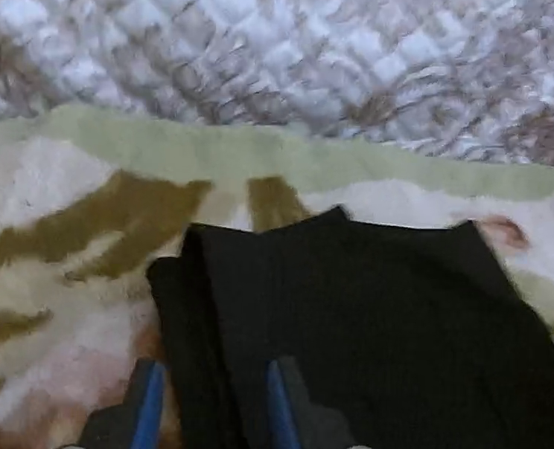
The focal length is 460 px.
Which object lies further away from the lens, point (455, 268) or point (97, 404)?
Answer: point (455, 268)
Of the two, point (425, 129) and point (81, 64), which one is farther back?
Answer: point (425, 129)
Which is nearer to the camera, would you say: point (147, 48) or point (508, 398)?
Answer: point (508, 398)
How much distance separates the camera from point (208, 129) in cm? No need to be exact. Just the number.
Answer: 34
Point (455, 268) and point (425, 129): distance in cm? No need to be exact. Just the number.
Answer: 23
